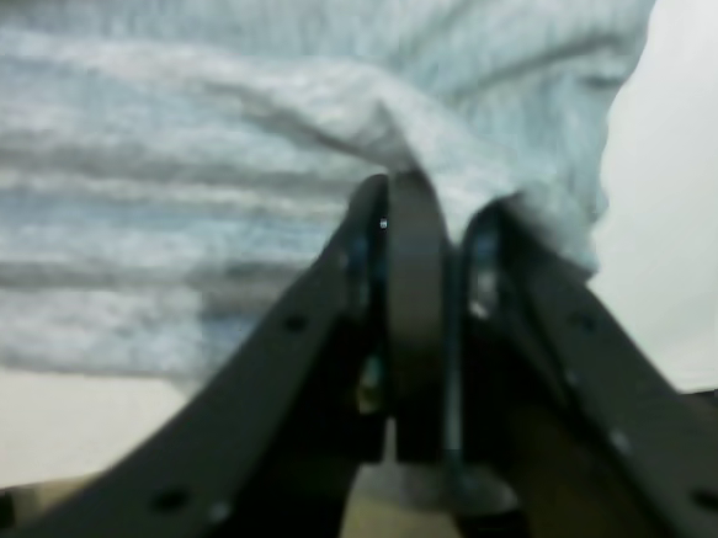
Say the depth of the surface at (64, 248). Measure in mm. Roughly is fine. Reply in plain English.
Roughly 154 millimeters.
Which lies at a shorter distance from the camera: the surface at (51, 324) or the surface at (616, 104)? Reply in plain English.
I'd say the surface at (51, 324).
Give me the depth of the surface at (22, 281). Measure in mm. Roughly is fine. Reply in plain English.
Approximately 158 millimeters.
